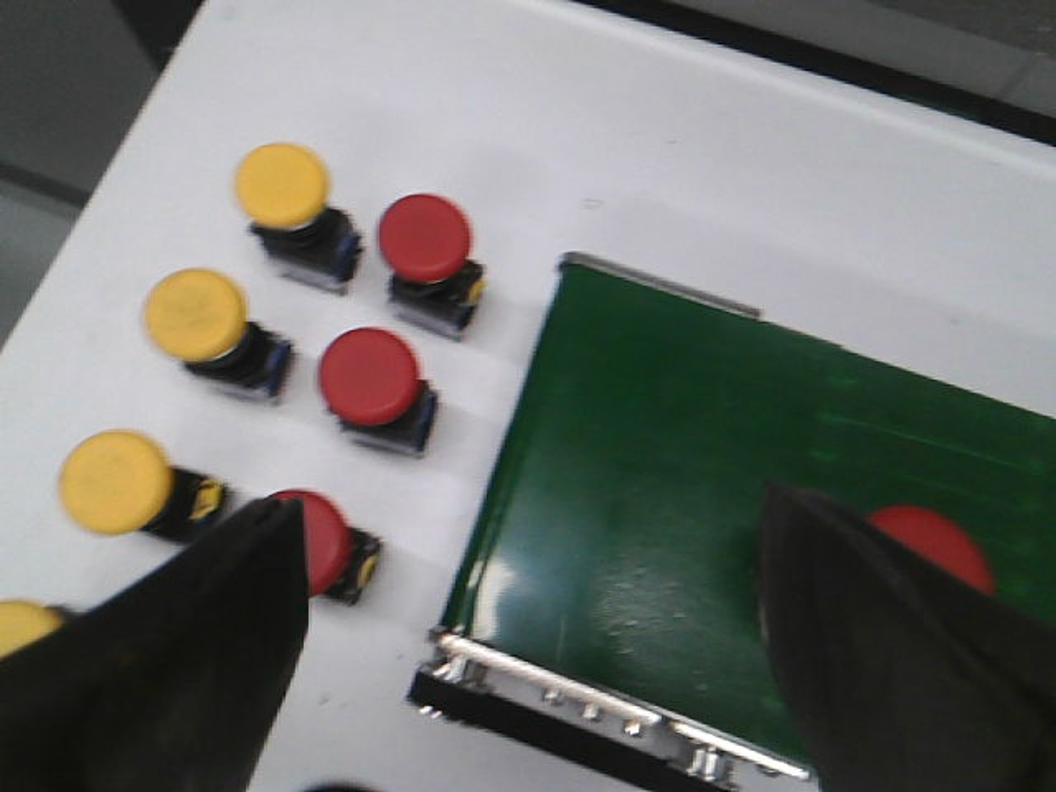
Split the photo with one vertical cut so the yellow button at <116, 479> and the red button at <423, 231> land in different parts: is the red button at <423, 231> in the right or left part?
A: right B: left
A

Which side of the yellow button at <116, 479> would you tap to send it toward the middle of the picture, left or right?
A: right B: left
B

After applying np.flipud to the image, which would appear lower, the red button at <423, 231> or the yellow button at <116, 479>?
A: the red button B: the yellow button
A

A caption banner slides in from one edge of the photo. From which edge, top or bottom, must it come to cover the red button at <423, 231> before the yellow button at <116, 479>?
A: top B: bottom
A

